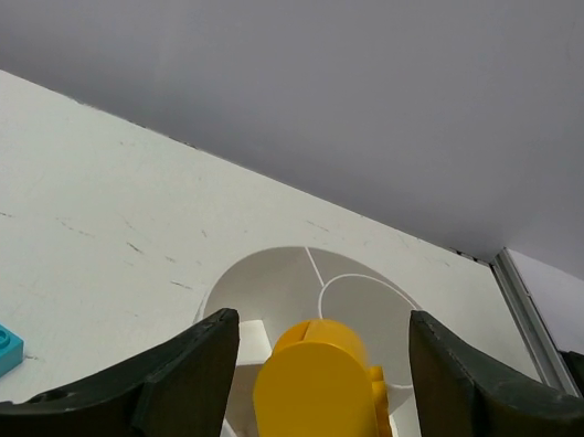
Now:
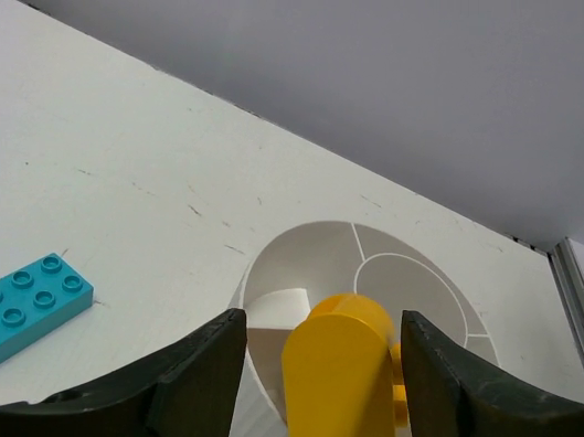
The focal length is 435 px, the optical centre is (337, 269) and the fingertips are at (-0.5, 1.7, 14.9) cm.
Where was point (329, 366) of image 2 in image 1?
[305, 400]
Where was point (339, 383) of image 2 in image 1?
[318, 418]
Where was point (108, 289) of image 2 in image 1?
[41, 341]
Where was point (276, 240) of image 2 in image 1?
[230, 270]
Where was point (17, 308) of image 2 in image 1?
out of view
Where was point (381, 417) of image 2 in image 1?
out of view
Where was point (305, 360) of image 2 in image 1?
[278, 397]
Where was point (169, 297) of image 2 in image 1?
[113, 343]
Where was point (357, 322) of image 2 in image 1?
[330, 348]
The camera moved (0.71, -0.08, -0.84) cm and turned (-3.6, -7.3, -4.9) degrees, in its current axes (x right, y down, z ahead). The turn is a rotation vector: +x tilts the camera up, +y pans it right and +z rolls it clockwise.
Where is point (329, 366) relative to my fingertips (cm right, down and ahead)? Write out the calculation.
Same point in image 1: (305, 400)
Lens distortion: small
Without the rotation = (305, 400) rotated by (3.6, 7.3, 4.9) degrees = (351, 370)
Disparity in x = 351 - 329 = 22 px
Pixels from centre = 351 - 337 = 14 px
Depth = (focal length × move right - pixels from centre × move ahead) / disparity = (435 × 0.71 - 14 × (-0.84)) / 22 = (308.85 - (-11.76)) / 22 = 320.61 / 22 = 14.6 cm
Right of the camera = (x - centre x) × depth / focal length = (329 - 337) × 14.6 / 435 = -0.3 cm
Down from the camera = (y - centre y) × depth / focal length = (366 - 269) × 14.6 / 435 = 3.3 cm
Offset = (right, down, depth) - fingertips = (-0.3, 3.3, 14.6) - (-0.5, 1.7, 14.9) = (0.2, 1.6, -0.3) cm
Between the fingers? yes
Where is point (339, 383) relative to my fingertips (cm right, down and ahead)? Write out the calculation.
Same point in image 1: (318, 418)
Lens distortion: small
Without the rotation = (318, 418) rotated by (3.6, 7.3, 4.9) degrees = (362, 388)
Disparity in x = 362 - 339 = 23 px
Pixels from centre = 362 - 337 = 25 px
Depth = (focal length × move right - pixels from centre × move ahead) / disparity = (435 × 0.71 - 25 × (-0.84)) / 23 = (308.85 - (-21)) / 23 = 329.85 / 23 = 14.3 cm
Right of the camera = (x - centre x) × depth / focal length = (339 - 337) × 14.3 / 435 = 0.1 cm
Down from the camera = (y - centre y) × depth / focal length = (383 - 269) × 14.3 / 435 = 3.7 cm
Offset = (right, down, depth) - fingertips = (0.1, 3.7, 14.3) - (-0.5, 1.7, 14.9) = (0.6, 2.0, -0.6) cm
Between the fingers? yes
